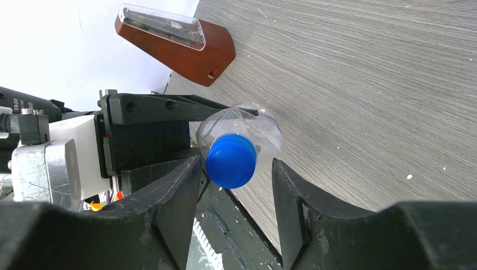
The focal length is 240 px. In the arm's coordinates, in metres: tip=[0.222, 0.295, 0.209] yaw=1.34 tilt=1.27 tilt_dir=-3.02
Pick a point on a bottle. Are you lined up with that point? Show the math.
Bottle: pixel (239, 137)
Going straight down, the gripper lands at: (234, 163)
Error right in the picture ~ 0.003 m
Error up in the picture ~ 0.016 m
Picture right, in the arm's axes = (cos(yaw), sin(yaw)) = (cos(1.34), sin(1.34)) = (0.229, 0.973)
Picture up, in the arm's axes = (-sin(yaw), cos(yaw)) = (-0.973, 0.229)
Move = error right * picture right + error up * picture up = 0.003 * (0.229, 0.973) + 0.016 * (-0.973, 0.229) = (-0.015, 0.007) m
New position = tip + move = (0.222, 0.295) + (-0.015, 0.007) = (0.207, 0.302) m
Distance to move = sqrt((-0.015)**2 + 0.007**2) = 0.017 m
Lined up (within 0.02 m)? 0.017 < 0.02, so yes
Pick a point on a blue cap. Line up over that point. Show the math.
Blue cap: pixel (230, 160)
Going straight down, the gripper lands at: (234, 163)
Error right in the picture ~ 0.004 m
Error up in the picture ~ 0.001 m
Picture right, in the arm's axes = (cos(yaw), sin(yaw)) = (cos(1.34), sin(1.34)) = (0.229, 0.973)
Picture up, in the arm's axes = (-sin(yaw), cos(yaw)) = (-0.973, 0.229)
Move = error right * picture right + error up * picture up = 0.004 * (0.229, 0.973) + 0.001 * (-0.973, 0.229) = (0.000, 0.004) m
New position = tip + move = (0.222, 0.295) + (0.000, 0.004) = (0.222, 0.299) m
Distance to move = sqrt(0.000**2 + 0.004**2) = 0.004 m
Lined up already (within 0.02 m)? 0.004 < 0.02, so yes
